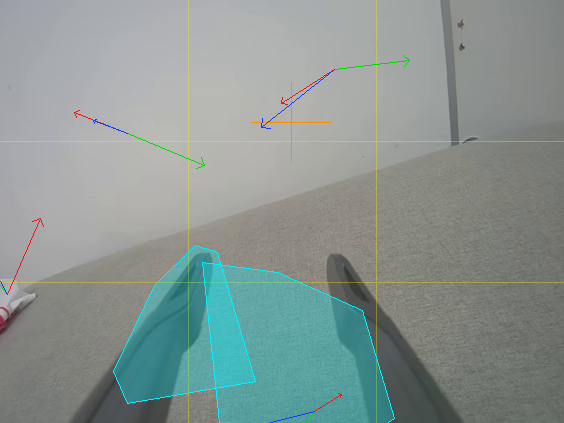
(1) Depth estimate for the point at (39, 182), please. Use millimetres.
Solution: ~631 mm.
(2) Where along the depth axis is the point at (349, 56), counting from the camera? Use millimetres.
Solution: ~509 mm.
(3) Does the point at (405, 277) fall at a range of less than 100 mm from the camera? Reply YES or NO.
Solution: NO.
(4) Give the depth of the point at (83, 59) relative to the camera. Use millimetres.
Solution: ~512 mm.
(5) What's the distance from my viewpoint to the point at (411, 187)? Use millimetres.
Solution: ~343 mm.
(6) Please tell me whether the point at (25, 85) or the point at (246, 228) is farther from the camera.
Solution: The point at (25, 85).
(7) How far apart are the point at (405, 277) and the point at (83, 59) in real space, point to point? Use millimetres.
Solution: ~626 mm.
